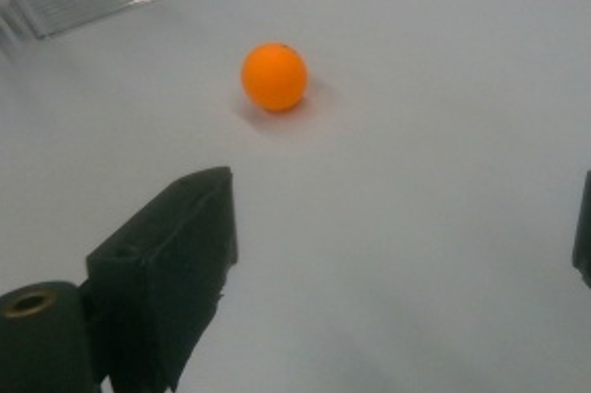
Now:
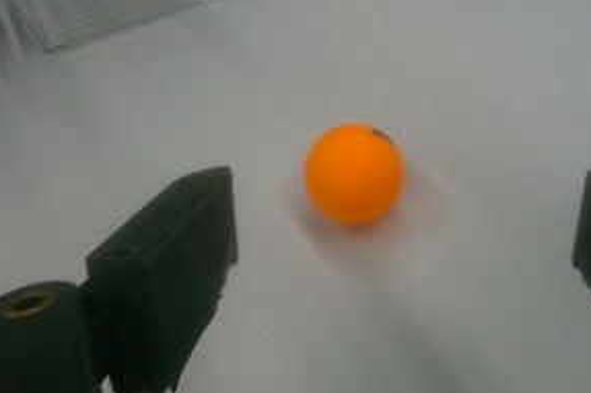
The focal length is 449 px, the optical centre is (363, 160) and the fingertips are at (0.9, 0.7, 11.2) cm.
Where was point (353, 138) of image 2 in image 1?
[269, 51]
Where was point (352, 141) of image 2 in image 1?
[268, 52]
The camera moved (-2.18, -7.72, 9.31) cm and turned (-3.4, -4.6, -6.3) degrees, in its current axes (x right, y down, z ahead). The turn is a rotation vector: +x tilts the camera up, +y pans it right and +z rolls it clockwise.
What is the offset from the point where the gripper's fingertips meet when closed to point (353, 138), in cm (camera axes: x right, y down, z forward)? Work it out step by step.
Same point in image 1: (269, 51)
Lens distortion: small
Corrected for the turn = (269, 51) rotated by (3.4, 4.6, 6.3) degrees = (319, 16)
Disparity in y = 16 - 138 = -122 px
Pixels from centre = 16 - 160 = -144 px
Depth = (focal length * move down - pixels from centre * move ahead) / disparity = (449 * (-7.72) - (-144) * 9.31) / (-122) = (-3466.28 - (-1340.64)) / (-122) = -2125.64 / (-122) = 17.4 cm
Right of the camera = (x - centre x) * depth / focal length = (353 - 363) * 17.4 / 449 = -0.4 cm
Down from the camera = (y - centre y) * depth / focal length = (138 - 160) * 17.4 / 449 = -0.9 cm
Offset = (right, down, depth) - fingertips = (-0.4, -0.9, 17.4) - (0.9, 0.7, 11.2) = (-1.3, -1.6, 6.2) cm
Is that point where the fingertips would close? no
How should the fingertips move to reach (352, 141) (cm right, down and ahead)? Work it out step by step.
Same point in image 1: (268, 52)
Lens distortion: small
Corrected for the turn = (268, 52) rotated by (3.4, 4.6, 6.3) degrees = (318, 17)
Disparity in y = 17 - 141 = -124 px
Pixels from centre = 17 - 160 = -143 px
Depth = (focal length * move down - pixels from centre * move ahead) / disparity = (449 * (-7.72) - (-143) * 9.31) / (-124) = (-3466.28 - (-1331.33)) / (-124) = -2134.95 / (-124) = 17.2 cm
Right of the camera = (x - centre x) * depth / focal length = (352 - 363) * 17.2 / 449 = -0.4 cm
Down from the camera = (y - centre y) * depth / focal length = (141 - 160) * 17.2 / 449 = -0.7 cm
Offset = (right, down, depth) - fingertips = (-0.4, -0.7, 17.2) - (0.9, 0.7, 11.2) = (-1.3, -1.4, 6.0) cm
Is that point where the fingertips would close? no
